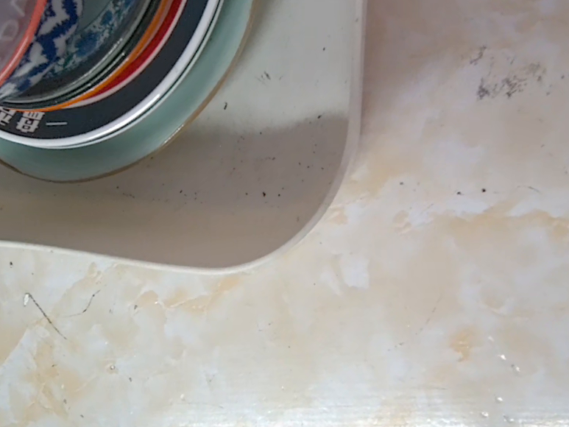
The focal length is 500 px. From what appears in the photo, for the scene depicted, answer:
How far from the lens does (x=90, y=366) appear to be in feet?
0.894

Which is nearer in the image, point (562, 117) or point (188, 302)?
point (562, 117)

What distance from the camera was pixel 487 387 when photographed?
222 mm

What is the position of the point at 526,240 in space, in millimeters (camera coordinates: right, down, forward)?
(103, 11, 216)

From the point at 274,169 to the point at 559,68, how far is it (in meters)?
0.126

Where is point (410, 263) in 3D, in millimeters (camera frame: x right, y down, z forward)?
(57, 22, 228)

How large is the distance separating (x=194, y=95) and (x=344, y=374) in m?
0.141

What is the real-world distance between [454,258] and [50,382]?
23.2 cm

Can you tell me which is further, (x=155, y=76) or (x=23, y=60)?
(x=155, y=76)

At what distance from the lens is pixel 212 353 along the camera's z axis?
0.254 m

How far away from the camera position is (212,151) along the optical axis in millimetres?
247

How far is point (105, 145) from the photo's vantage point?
0.228 metres

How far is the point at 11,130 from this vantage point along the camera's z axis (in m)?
0.234

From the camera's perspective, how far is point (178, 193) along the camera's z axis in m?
0.252

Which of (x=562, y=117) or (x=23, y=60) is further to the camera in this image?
(x=562, y=117)

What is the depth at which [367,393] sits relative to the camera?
0.235 metres

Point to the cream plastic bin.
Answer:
(110,213)

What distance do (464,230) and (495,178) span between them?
0.079 ft
